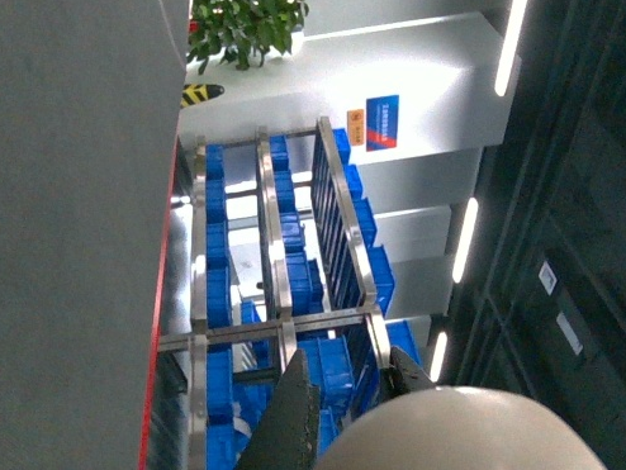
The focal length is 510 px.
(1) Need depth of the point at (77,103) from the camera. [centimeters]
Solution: around 55.4 centimeters
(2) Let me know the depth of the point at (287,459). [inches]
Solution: around 3.1 inches
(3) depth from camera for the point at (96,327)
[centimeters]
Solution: around 50.8 centimeters
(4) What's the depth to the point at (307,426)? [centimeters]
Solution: around 8.7 centimeters
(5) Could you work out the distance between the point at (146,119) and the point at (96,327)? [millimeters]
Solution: around 437 millimeters
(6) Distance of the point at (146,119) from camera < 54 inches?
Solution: yes
